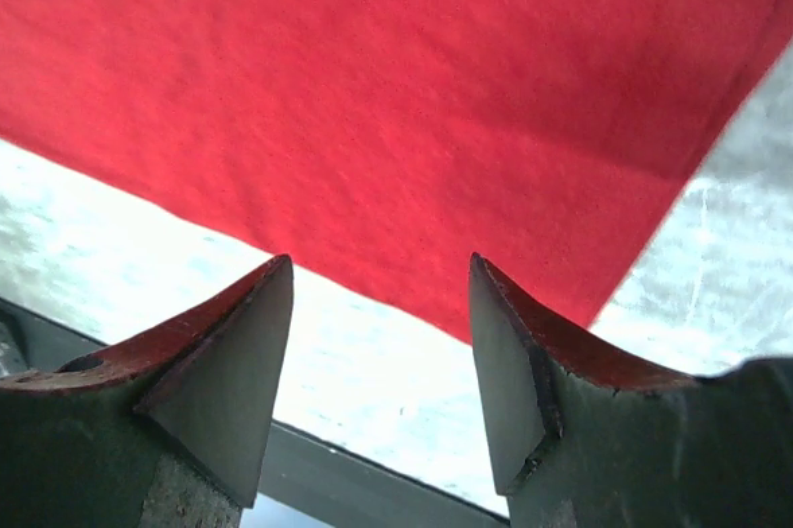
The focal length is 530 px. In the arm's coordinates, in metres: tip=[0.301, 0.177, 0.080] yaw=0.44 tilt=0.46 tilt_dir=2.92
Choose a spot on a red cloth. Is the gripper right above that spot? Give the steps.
Red cloth: at (378, 82)
Where the gripper would land: (449, 157)
Offset right in the picture ~ -0.027 m
Offset up in the picture ~ 0.026 m
Picture right, in the arm's axes = (cos(yaw), sin(yaw)) = (cos(0.44), sin(0.44)) = (0.905, 0.426)
Picture up, in the arm's axes = (-sin(yaw), cos(yaw)) = (-0.426, 0.905)
Move = offset right * picture right + offset up * picture up = -0.027 * (0.905, 0.426) + 0.026 * (-0.426, 0.905) = (-0.036, 0.012) m
Target = tip + move = (0.301, 0.177) + (-0.036, 0.012) = (0.265, 0.189) m
Distance to move = sqrt((-0.036)**2 + 0.012**2) = 0.038 m
Lined up (within 0.02 m)? 0.038 >= 0.02, so no
